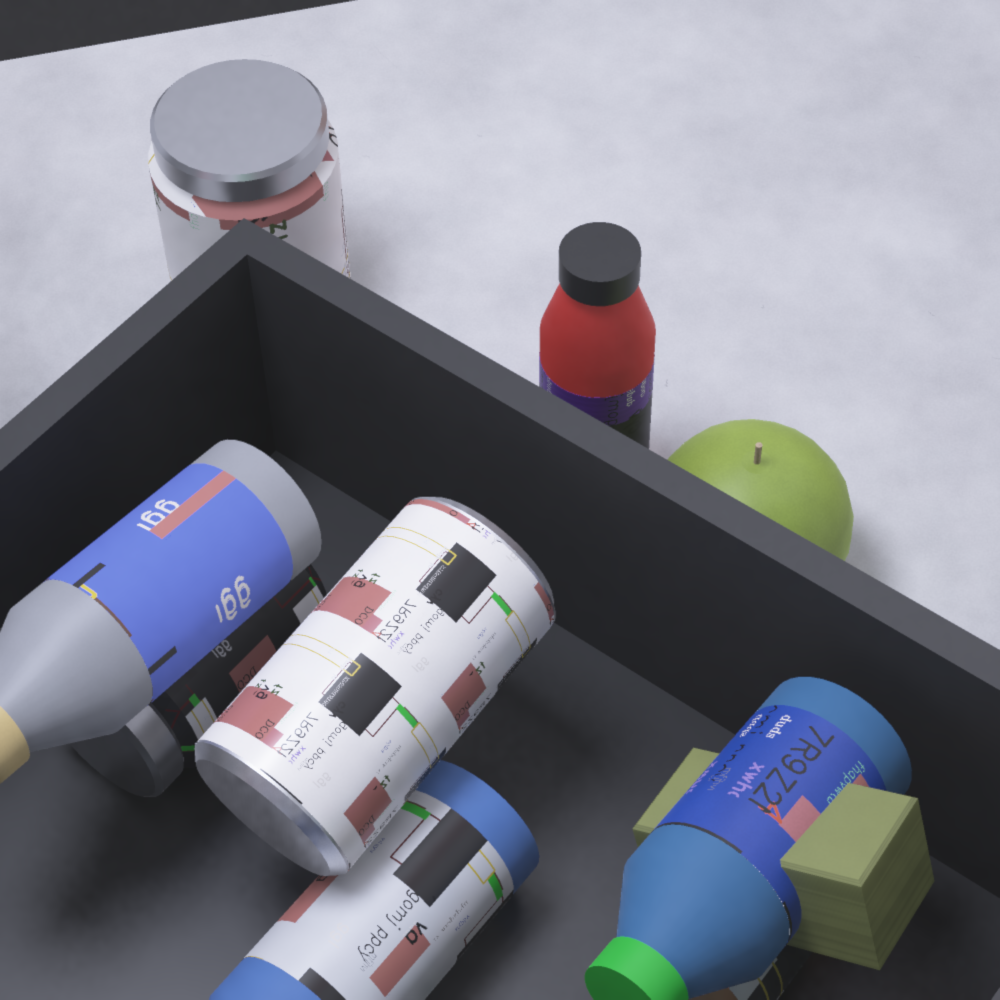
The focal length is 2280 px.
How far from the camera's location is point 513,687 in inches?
34.28

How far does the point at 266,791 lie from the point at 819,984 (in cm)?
21.1

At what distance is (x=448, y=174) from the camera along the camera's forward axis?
1046 mm

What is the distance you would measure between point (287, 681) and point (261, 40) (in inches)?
18.01

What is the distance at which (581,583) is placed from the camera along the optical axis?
0.855m

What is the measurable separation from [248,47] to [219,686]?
40.4cm

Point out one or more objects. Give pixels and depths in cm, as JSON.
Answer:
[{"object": "jar", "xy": [246, 162], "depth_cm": 89.4}, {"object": "bottle", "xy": [734, 843], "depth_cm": 70.5}]

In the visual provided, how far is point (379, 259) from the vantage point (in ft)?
3.325

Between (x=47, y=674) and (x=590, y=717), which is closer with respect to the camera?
(x=47, y=674)

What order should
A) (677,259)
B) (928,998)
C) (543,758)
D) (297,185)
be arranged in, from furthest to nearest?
(677,259), (297,185), (543,758), (928,998)

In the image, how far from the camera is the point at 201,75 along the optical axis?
3.035 feet

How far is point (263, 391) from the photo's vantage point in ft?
2.990

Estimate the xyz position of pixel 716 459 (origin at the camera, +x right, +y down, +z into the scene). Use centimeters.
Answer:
(8.1, -1.5, 85.1)

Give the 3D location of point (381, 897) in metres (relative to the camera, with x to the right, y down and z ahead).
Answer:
(-0.039, 0.132, 0.756)

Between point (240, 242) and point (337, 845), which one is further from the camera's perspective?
point (240, 242)

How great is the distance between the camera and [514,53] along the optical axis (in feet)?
3.594

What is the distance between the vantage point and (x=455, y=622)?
0.756 m

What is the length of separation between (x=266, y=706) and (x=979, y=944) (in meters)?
0.268
